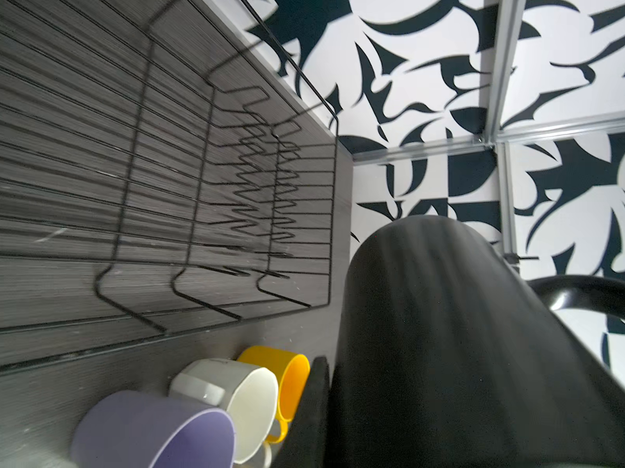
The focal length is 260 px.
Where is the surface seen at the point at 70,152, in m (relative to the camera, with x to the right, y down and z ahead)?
(-0.213, -0.068, 0.250)

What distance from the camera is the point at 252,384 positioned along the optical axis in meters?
0.340

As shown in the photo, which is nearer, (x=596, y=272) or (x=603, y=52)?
(x=603, y=52)

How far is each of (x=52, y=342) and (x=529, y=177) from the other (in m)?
0.984

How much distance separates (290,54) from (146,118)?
31.4 cm

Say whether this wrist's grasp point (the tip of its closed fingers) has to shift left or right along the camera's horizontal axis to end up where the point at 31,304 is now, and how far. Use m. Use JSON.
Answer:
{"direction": "left", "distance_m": 0.232}

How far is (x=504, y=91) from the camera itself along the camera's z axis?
0.529 metres

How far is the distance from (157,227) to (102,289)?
77 mm

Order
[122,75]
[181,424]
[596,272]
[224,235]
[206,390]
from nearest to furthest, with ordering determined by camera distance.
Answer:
[181,424]
[206,390]
[122,75]
[224,235]
[596,272]

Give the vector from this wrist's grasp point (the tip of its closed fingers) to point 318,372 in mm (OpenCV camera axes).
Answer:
(-7, -7, -13)

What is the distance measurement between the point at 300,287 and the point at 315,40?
46.3 centimetres

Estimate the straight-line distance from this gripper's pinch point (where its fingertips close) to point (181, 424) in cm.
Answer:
18.7

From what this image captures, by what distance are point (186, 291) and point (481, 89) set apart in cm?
71.0

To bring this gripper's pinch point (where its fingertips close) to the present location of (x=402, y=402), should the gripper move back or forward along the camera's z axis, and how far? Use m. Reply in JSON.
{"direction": "back", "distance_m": 0.040}

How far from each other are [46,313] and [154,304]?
89 millimetres

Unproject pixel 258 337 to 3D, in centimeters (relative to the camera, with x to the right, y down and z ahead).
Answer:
(-9.1, 16.9, 47.2)

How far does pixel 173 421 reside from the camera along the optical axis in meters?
0.223

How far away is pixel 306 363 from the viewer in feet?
1.396

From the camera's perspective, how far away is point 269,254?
47.5 cm

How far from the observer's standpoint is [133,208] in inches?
10.92

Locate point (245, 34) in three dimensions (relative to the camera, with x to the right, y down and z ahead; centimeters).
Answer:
(-11.2, -32.1, 44.9)

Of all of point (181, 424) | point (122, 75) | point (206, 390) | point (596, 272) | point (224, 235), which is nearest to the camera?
point (181, 424)

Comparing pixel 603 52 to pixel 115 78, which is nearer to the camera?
pixel 115 78

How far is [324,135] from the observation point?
2.363 feet

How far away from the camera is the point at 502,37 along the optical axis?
403mm

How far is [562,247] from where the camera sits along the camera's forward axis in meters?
0.636
